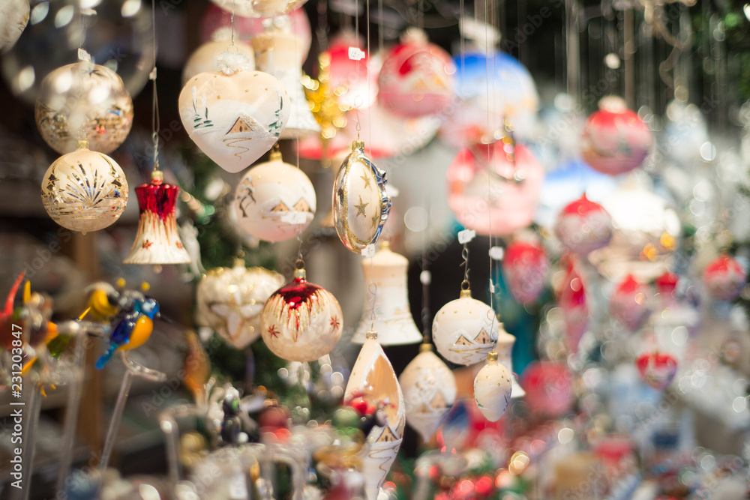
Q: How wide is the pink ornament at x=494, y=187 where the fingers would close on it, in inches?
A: Roughly 4.1 inches.
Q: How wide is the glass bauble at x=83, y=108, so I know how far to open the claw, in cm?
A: Roughly 8.0 centimetres.
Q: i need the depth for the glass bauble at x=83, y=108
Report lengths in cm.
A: Roughly 83.0 centimetres.
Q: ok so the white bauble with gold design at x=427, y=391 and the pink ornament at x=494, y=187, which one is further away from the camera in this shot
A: The pink ornament.
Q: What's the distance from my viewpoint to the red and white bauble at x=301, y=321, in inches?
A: Roughly 32.4 inches.
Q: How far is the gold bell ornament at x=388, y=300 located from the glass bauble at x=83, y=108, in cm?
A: Roughly 32.8 centimetres.
